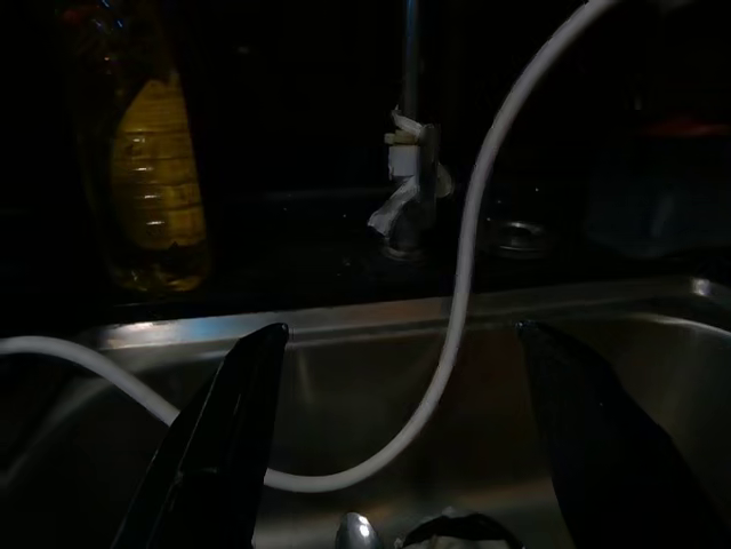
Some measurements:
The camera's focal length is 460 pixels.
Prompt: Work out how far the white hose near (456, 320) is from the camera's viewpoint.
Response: approx. 342 millimetres

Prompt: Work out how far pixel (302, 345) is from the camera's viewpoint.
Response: approx. 333 millimetres

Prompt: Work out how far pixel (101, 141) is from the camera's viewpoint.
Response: approx. 325 millimetres

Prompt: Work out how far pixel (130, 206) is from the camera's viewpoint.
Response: approx. 341 millimetres

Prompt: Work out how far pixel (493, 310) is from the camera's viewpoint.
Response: approx. 359 millimetres

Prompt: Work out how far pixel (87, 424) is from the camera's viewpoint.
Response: approx. 281 millimetres

